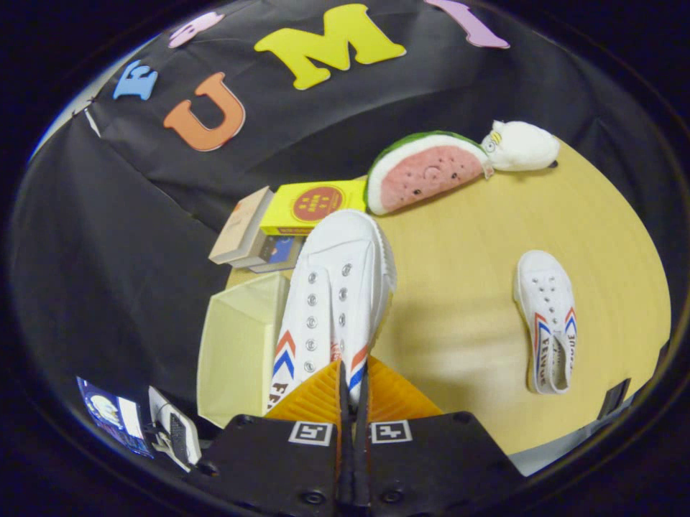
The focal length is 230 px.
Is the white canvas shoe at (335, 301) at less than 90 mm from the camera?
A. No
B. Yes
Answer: A. No
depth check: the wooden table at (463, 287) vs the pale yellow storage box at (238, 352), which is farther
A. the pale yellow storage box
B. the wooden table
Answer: A. the pale yellow storage box
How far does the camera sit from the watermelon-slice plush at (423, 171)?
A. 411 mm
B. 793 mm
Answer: A. 411 mm
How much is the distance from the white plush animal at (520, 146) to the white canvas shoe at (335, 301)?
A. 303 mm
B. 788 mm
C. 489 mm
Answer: C. 489 mm
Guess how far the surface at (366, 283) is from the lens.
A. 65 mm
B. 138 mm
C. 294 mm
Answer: B. 138 mm
